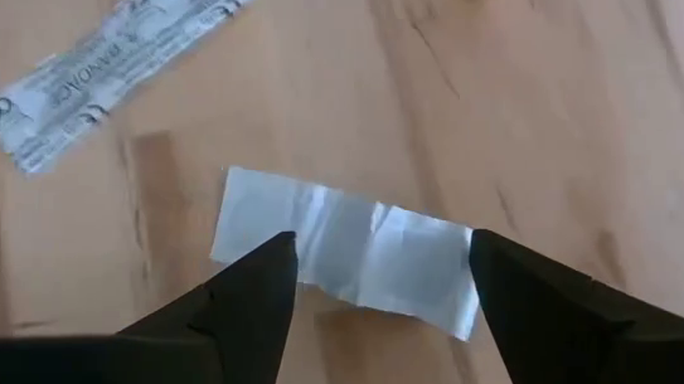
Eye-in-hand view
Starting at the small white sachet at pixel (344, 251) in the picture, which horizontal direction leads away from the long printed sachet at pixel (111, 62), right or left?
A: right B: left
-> A
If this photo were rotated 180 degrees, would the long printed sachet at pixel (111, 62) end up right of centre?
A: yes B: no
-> A
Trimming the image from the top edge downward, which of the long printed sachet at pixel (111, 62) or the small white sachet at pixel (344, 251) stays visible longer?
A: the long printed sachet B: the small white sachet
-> B
